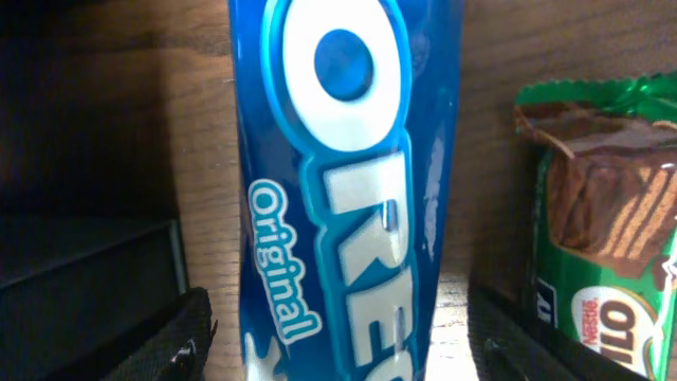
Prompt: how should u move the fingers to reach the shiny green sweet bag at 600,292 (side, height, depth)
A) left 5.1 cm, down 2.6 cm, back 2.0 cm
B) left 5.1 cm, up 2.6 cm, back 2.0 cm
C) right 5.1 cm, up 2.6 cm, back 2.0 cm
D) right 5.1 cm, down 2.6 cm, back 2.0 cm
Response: C

